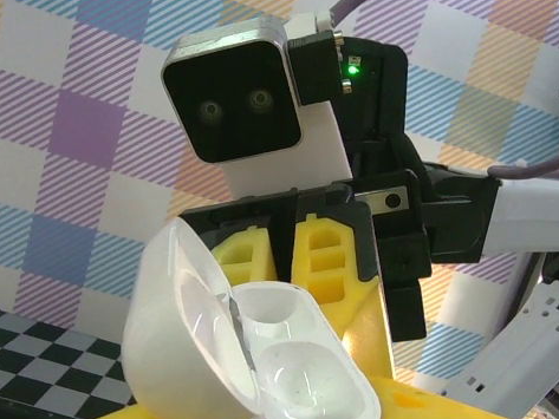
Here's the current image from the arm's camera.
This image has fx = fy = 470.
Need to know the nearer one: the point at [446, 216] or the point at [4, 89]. point at [446, 216]
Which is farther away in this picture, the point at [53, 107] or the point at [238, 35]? point at [53, 107]
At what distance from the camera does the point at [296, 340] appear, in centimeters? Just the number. 8.4
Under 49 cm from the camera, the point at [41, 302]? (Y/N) N.
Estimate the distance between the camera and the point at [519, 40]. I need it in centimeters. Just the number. 65.4
